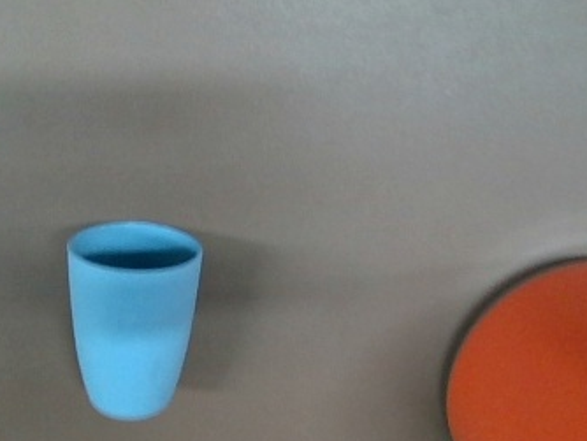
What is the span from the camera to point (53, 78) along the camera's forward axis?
1.314 ft

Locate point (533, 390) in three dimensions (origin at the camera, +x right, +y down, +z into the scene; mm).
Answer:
(125, 89, 352)

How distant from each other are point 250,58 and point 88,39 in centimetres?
9.3

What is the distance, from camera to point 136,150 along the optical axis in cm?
41.3

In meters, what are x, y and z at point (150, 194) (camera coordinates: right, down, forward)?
(-0.088, -0.016, 0.420)

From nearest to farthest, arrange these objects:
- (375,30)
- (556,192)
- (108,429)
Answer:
(375,30) → (556,192) → (108,429)

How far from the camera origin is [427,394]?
1.514 ft

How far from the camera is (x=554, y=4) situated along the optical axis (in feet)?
1.322

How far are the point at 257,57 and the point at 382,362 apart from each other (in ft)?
0.696

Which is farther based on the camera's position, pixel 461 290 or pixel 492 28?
pixel 461 290

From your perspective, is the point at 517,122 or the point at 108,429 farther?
the point at 108,429

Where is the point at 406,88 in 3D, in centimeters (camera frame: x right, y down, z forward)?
(6.6, -7.6, 41.1)

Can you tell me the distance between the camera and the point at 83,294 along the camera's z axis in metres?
0.379

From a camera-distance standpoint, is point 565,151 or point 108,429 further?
point 108,429

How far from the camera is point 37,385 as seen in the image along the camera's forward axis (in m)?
0.448

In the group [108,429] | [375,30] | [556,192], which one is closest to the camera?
[375,30]

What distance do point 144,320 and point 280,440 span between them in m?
0.152

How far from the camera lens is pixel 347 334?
0.448 m

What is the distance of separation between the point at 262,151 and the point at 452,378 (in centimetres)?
19.0

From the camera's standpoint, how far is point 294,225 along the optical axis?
429mm

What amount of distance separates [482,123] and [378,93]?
2.56 inches

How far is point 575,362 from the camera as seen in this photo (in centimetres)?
34.2

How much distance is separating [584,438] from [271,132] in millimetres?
236
